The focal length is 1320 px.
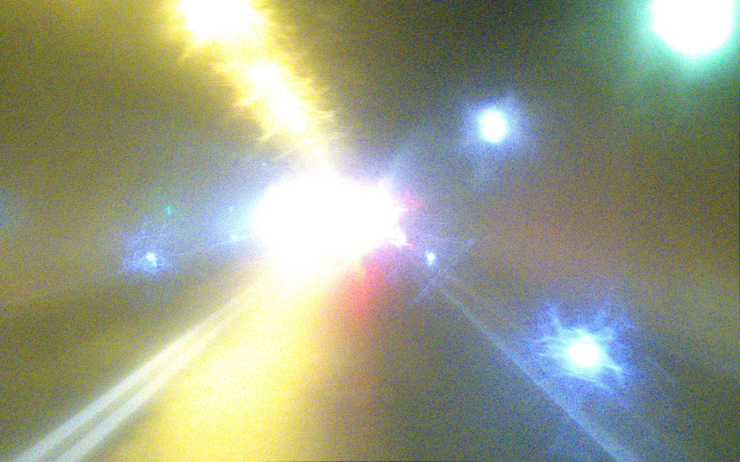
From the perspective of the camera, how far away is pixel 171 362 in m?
12.2

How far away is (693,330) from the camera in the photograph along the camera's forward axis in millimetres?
12595

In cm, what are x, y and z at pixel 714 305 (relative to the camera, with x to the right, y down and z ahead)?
(318, 72, 1210)

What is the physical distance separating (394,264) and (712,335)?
25.3 meters

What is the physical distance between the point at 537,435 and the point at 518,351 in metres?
5.13

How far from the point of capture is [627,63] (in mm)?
15540

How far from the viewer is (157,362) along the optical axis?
12.8 metres

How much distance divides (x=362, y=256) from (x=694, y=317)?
970 inches

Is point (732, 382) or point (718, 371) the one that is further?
point (718, 371)

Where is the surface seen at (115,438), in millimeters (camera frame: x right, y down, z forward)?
(-1644, 1374, 8599)

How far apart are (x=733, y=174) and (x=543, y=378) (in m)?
2.49

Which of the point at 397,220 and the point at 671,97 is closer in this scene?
the point at 671,97

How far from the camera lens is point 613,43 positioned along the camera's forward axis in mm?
16710

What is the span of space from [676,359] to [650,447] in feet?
13.9

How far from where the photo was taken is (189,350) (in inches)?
540

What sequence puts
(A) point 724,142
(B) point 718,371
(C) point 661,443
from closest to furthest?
1. (C) point 661,443
2. (B) point 718,371
3. (A) point 724,142

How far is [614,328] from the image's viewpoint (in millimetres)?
15117

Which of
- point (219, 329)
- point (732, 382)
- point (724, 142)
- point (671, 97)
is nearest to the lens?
point (732, 382)

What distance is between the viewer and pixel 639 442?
8.25 meters

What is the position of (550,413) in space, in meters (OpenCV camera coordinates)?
(1.37, 1.39, 9.90)

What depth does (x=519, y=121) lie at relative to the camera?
28741mm

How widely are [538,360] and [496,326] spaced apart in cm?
373

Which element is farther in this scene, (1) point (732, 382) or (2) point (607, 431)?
(1) point (732, 382)
